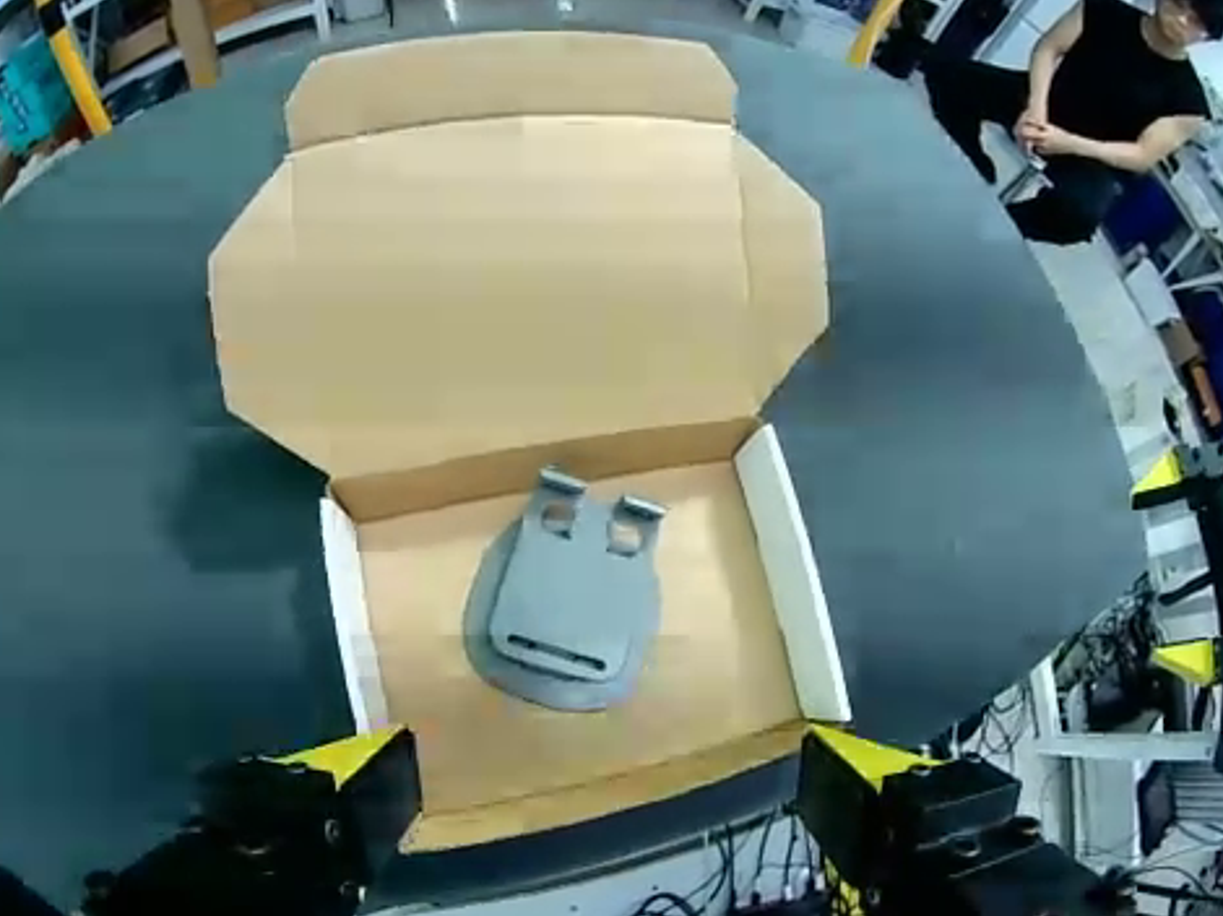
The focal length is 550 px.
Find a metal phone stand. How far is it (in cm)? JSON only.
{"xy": [565, 610], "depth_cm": 22.2}
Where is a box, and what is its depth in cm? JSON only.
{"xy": [792, 610], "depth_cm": 24.2}
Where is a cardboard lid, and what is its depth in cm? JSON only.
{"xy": [513, 266], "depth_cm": 19.3}
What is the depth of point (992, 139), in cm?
195.2
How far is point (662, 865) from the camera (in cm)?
83.1
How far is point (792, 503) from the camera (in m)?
0.23
